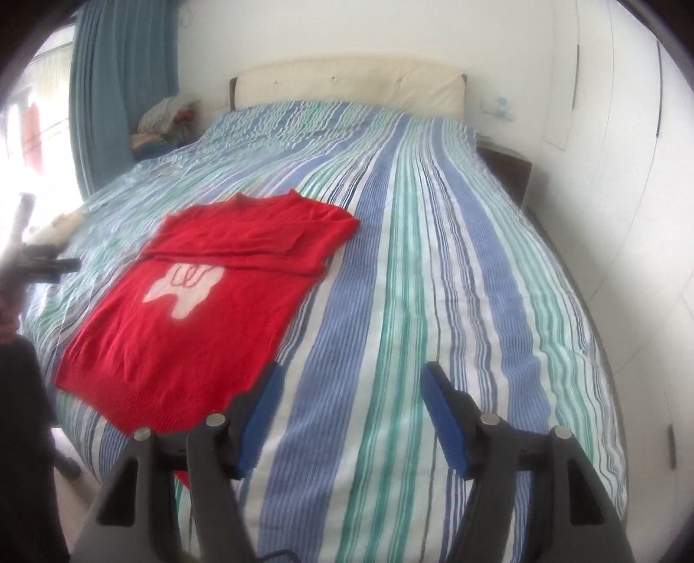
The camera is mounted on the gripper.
**Guess how far the padded cream headboard located at <347, 82> is from the lens. (Unit: m) Number only.**
1.275

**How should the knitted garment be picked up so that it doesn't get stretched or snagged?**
Gently, supporting its folded layers

**What's the camera depth reading for the point at <177, 213> in m? Number only.**
0.477

**In this picture, how far from the camera is the wide bed located at <433, 282> in m? Number only.**
0.341

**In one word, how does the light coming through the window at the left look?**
Overexposed

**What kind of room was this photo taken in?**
It was taken in a bedroom with pale walls and white cupboards.

